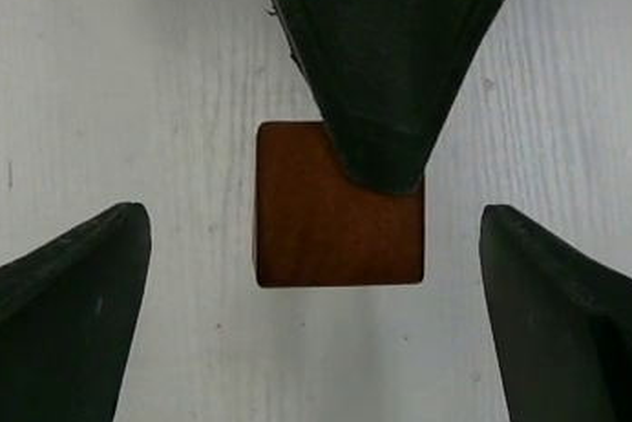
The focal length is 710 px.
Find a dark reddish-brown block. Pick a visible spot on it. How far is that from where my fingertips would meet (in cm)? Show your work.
Where the fingertips would meet: at (306, 257), depth ~ 14.8 cm
Dark reddish-brown block: at (327, 232), depth ~ 13.2 cm
Forward = object depth - fingertip depth = 13.2 - 14.8 = -1.6 cm
Right of the fingertips ~ 0.5 cm
Down from the fingertips ~ -0.7 cm
Distance = sqrt(forward**2 + right**2 + down**2) = sqrt((-1.6)**2 + 0.5**2 + (-0.7)**2) = 1.8 cm
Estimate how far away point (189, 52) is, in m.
0.267
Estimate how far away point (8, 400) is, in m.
0.092
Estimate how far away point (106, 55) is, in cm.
26.7
